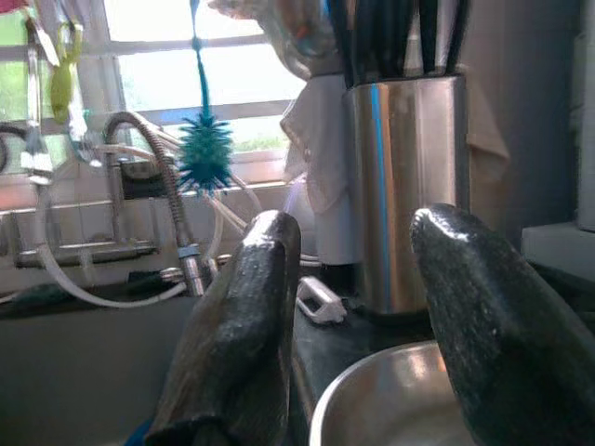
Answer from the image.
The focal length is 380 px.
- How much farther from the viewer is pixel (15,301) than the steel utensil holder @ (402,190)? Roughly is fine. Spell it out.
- fifteen centimetres
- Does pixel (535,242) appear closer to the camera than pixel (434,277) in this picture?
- no
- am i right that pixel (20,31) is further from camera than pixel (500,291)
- yes
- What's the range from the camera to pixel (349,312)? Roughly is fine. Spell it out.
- forty centimetres
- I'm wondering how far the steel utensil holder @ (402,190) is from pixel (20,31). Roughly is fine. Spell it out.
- fifty-four centimetres
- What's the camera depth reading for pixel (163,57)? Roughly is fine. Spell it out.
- fifty-eight centimetres
